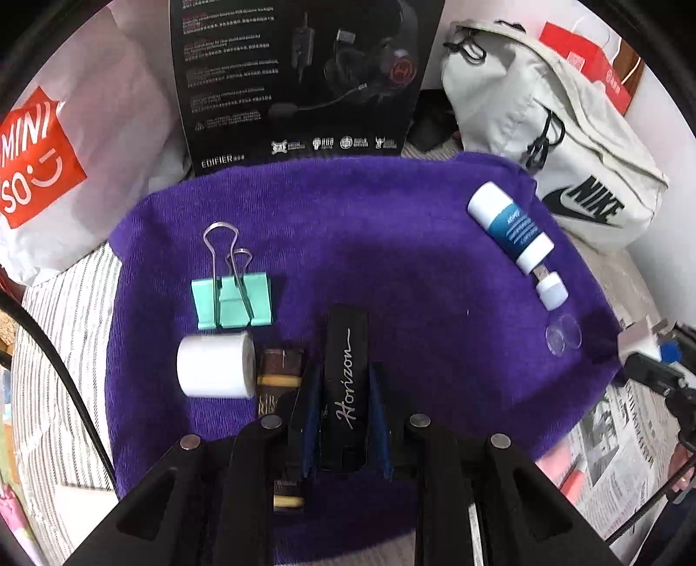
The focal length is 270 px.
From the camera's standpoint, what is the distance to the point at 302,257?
0.161 meters

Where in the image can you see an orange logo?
(65, 152)

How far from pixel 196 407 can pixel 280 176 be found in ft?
0.480

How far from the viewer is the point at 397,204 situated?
0.631ft

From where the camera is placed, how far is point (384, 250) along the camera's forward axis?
172mm

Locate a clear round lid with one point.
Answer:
(563, 335)

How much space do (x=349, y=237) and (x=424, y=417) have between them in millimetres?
126

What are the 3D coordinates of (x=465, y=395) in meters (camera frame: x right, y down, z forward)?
(0.067, 0.051, 0.129)

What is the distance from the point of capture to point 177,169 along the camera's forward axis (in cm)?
18.2

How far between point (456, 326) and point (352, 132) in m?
0.191

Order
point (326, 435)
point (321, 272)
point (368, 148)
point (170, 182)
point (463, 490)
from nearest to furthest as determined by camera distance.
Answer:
point (463, 490) < point (326, 435) < point (321, 272) < point (170, 182) < point (368, 148)

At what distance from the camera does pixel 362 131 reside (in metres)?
0.212

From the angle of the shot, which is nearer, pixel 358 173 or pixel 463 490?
pixel 463 490

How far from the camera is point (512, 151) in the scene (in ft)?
0.622

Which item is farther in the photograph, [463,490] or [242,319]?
[242,319]

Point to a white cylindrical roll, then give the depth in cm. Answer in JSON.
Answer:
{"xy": [215, 365], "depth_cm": 9.8}

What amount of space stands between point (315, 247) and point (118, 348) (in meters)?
0.128

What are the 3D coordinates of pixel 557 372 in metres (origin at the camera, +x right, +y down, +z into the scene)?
(0.154, 0.050, 0.141)

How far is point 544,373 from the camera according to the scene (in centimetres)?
14.0

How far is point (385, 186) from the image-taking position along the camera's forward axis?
0.185 metres
